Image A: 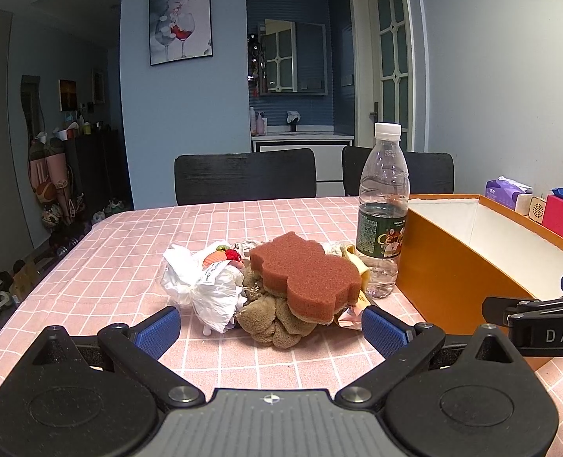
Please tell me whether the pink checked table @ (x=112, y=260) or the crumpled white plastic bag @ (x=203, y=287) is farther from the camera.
the pink checked table
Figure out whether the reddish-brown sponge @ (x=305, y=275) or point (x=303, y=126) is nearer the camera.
the reddish-brown sponge @ (x=305, y=275)
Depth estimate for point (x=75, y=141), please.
around 237.1 centimetres
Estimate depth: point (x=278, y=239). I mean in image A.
around 34.9 centimetres
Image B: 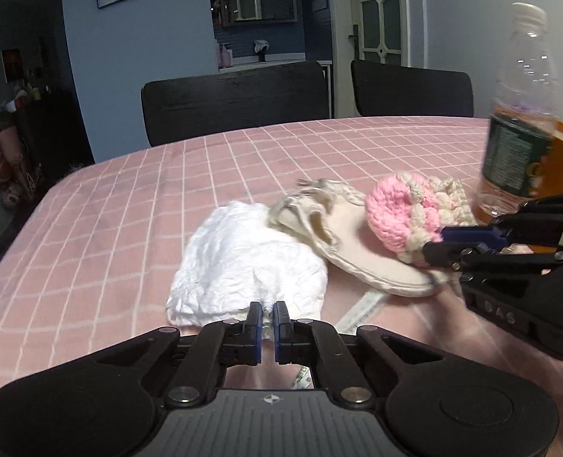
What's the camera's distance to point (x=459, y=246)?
around 15.4 centimetres
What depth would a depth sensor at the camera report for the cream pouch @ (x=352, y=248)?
around 21.8 centimetres
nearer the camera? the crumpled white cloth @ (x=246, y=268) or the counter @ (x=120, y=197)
the crumpled white cloth
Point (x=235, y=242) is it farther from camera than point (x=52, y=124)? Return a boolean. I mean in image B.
false
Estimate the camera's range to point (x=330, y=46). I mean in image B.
around 177.9 centimetres
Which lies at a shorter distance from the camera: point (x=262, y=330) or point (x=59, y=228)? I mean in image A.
point (x=262, y=330)
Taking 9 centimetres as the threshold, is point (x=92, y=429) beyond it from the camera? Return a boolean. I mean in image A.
false
